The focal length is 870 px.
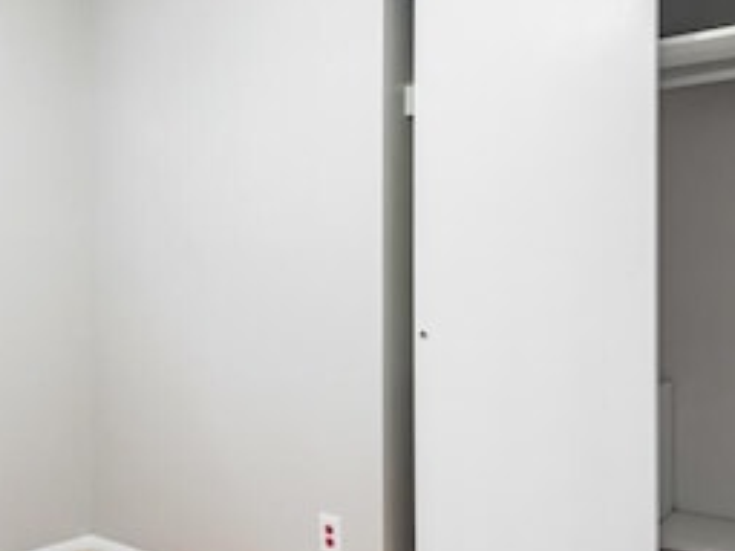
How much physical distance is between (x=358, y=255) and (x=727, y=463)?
129 cm

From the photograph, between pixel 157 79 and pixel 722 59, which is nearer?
pixel 722 59

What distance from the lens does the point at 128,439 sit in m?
3.37

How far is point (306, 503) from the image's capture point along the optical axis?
2.91 metres

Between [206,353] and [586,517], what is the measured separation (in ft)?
4.50

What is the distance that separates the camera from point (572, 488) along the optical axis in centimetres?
247

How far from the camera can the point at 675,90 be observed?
303cm

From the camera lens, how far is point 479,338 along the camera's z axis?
8.52ft

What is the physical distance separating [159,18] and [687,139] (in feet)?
6.05

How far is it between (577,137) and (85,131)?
197 cm

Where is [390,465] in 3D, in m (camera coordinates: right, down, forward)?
(0.05, 0.59, 2.79)

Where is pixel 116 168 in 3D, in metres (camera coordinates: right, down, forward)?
(-1.01, -0.43, 3.40)

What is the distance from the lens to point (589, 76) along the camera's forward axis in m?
2.44

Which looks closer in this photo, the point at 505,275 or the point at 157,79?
the point at 505,275

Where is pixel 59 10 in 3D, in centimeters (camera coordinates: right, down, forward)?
(-123, -107, 334)

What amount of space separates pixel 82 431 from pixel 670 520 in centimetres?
212

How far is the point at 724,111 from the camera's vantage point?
9.77ft

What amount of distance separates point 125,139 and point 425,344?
150 centimetres

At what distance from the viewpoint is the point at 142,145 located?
130 inches

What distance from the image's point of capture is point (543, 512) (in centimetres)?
251

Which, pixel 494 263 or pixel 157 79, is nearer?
pixel 494 263
